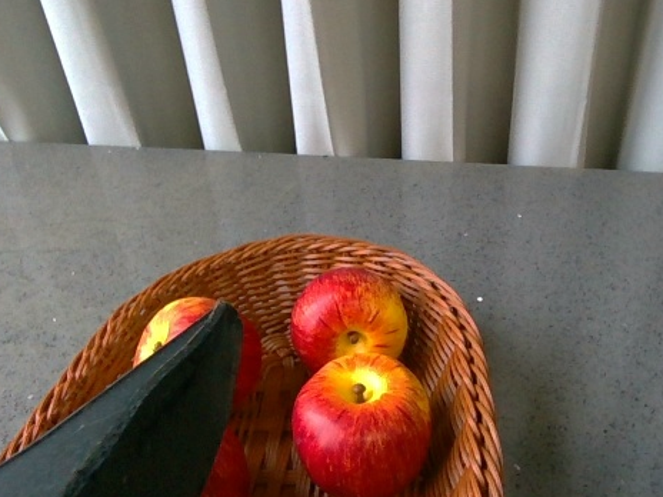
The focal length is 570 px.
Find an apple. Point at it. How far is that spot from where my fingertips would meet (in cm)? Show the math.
Where the fingertips would meet: pixel (465, 324), depth ≈ 10.2 cm
Apple: pixel (360, 413), depth ≈ 27.1 cm
Forward = object depth - fingertip depth = 27.1 - 10.2 = 16.9 cm
Right of the fingertips ≈ -3.5 cm
Down from the fingertips ≈ 7.9 cm
Straight-line distance = sqrt(forward^2 + right^2 + down^2) = sqrt(16.9^2 + (-3.5)^2 + 7.9^2) = 19.0 cm
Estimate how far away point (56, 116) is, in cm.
76.0
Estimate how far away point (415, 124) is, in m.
0.673
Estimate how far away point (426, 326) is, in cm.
37.6
